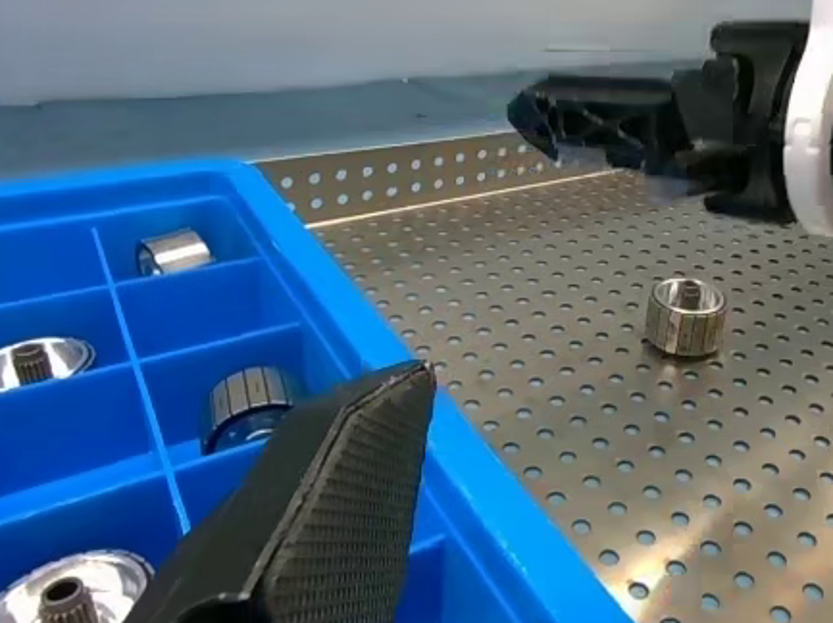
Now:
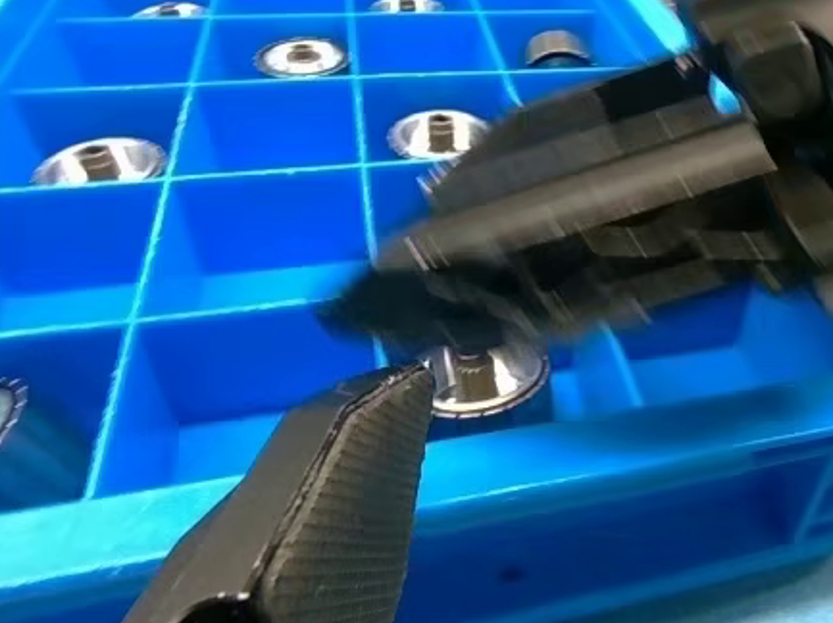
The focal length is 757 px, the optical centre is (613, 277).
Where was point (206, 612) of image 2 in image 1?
on the gripper
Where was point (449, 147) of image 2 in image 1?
out of view
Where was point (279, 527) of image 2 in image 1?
on the gripper
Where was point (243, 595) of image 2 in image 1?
on the gripper
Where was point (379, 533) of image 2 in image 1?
on the gripper
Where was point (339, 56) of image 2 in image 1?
out of view
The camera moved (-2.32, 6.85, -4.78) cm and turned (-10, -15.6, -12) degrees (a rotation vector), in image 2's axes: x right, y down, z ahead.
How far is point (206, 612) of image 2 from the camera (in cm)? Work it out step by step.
Match in image 1: it moves with the camera, so can't triangulate
Depth by eye ≈ 5.8 cm
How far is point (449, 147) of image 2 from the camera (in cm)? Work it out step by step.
Match in image 1: out of view, so can't triangulate
Depth by eye ≈ 24.7 cm
